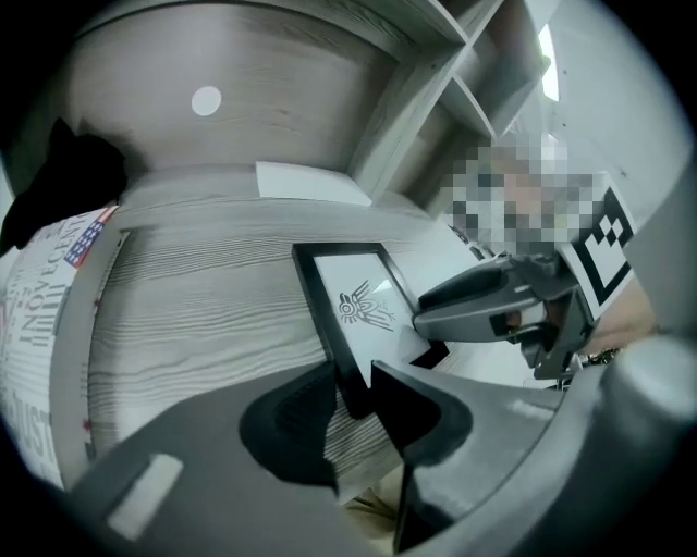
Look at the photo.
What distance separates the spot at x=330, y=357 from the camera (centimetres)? 11.3cm
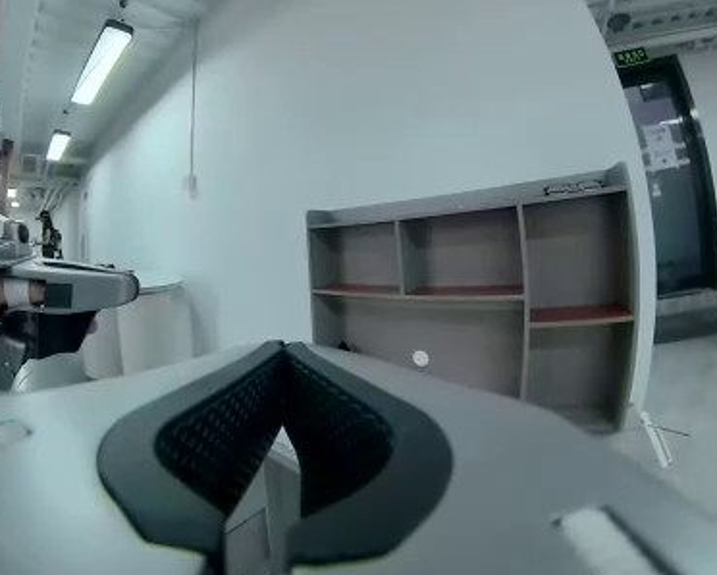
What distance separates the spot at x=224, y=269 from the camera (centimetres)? 140.3cm
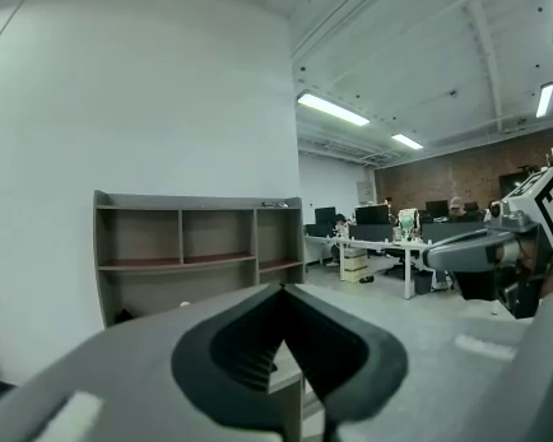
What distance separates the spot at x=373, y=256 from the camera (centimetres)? 464.8cm
